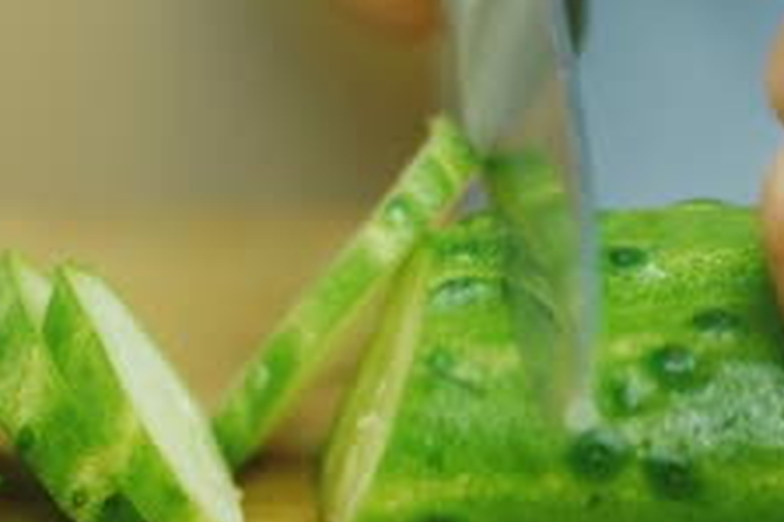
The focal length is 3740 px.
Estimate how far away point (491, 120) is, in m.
0.434
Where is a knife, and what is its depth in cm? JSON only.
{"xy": [516, 92], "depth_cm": 42.9}
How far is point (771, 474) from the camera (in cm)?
40.4
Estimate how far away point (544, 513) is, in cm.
40.5
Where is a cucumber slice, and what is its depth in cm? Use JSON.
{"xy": [341, 292], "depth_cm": 41.7}
